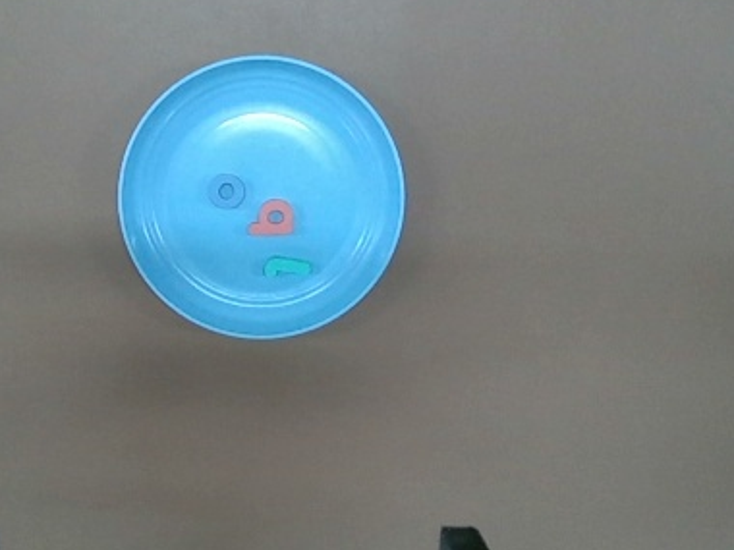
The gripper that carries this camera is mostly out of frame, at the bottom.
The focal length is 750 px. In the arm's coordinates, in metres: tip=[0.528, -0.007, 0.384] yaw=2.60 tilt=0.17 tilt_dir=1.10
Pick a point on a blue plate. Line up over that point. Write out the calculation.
Blue plate: at (259, 193)
Spot straight below the gripper: (246, 211)
Offset right in the image ≈ 0.009 m
Offset up in the image ≈ 0.012 m
Image right, in the arm's axes = (cos(yaw), sin(yaw)) = (cos(2.60), sin(2.60)) = (-0.857, 0.516)
Image up, in the arm's axes = (-sin(yaw), cos(yaw)) = (-0.516, -0.857)
Move = offset right × image right + offset up × image up = 0.009 × (-0.857, 0.516) + 0.012 × (-0.516, -0.857) = (-0.014, -0.006) m
New position = tip + move = (0.528, -0.007) + (-0.014, -0.006) = (0.514, -0.013) m
Length of the move = √((-0.014)² + (-0.006)²) = 0.015 m
Already lined up (within 0.02 m)? 0.015 < 0.02, so yes
